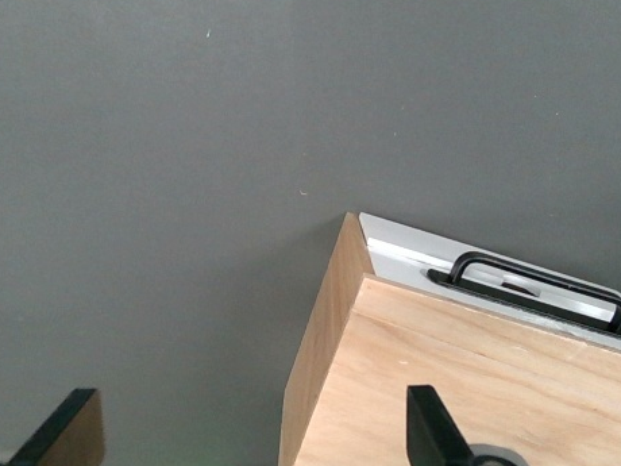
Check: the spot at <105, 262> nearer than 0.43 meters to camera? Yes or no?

No

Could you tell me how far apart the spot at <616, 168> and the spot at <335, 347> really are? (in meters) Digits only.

0.403

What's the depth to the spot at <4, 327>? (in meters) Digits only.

0.660

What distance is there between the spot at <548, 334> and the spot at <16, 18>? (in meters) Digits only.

0.618

